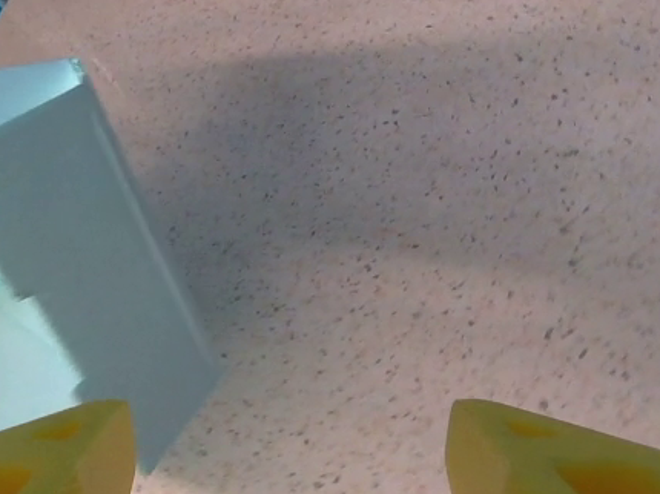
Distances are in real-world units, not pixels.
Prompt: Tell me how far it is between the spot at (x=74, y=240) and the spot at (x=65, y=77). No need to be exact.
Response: About 6 cm.

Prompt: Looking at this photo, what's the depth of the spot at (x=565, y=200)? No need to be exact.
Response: It's 31 cm away.

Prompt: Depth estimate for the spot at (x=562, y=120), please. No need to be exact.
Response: The camera is 33 cm from the spot at (x=562, y=120).

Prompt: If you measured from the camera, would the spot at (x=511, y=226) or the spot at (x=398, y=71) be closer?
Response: The closer one is the spot at (x=511, y=226).

